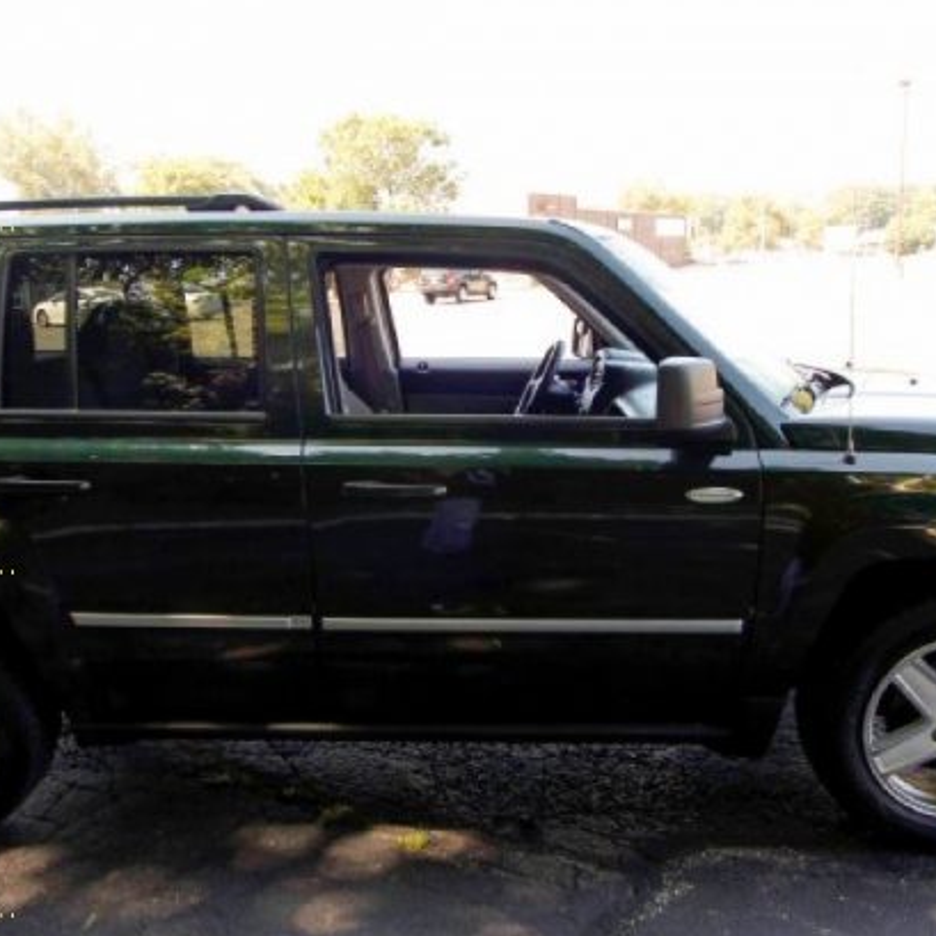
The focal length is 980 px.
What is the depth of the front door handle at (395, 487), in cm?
277.5
